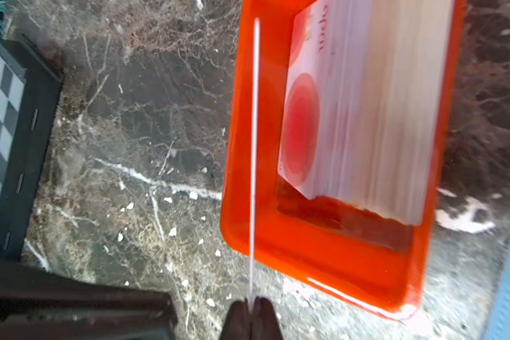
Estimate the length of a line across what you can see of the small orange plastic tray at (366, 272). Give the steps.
Real size ≈ 9.5 cm
Opposite edges: (232, 104), (444, 133)
Size in the image = sqrt((444 - 232)^2 + (133 - 104)^2) = 214 px
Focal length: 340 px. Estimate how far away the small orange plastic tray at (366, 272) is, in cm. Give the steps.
Depth = focal length * real size / size in the image = 340 * 9.5 / 214 = 15.1 cm
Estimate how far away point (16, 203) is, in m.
0.39
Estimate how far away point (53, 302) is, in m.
0.12
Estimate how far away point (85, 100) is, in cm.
33.6
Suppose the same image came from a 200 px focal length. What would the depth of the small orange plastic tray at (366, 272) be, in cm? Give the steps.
Depth = focal length * real size / size in the image = 200 * 9.5 / 214 = 8.9 cm
